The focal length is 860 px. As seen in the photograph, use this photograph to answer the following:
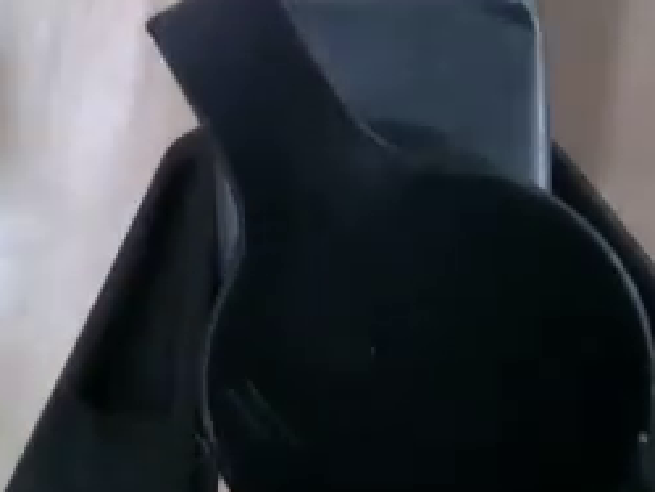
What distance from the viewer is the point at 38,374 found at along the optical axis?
0.934 ft

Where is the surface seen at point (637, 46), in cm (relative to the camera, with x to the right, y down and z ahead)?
(15.4, -10.0, 42.8)

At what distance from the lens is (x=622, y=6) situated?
438 mm

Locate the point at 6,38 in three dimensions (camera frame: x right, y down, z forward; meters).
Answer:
(-0.098, -0.063, 0.253)

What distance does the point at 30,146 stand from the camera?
0.265m

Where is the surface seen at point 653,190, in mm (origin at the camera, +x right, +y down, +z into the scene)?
(155, -27, 416)

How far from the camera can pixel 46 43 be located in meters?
0.261

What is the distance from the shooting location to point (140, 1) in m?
0.280

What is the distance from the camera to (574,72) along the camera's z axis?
0.448 meters

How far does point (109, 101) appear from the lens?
0.920ft

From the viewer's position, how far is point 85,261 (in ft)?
0.939

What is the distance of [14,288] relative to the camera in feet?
0.892
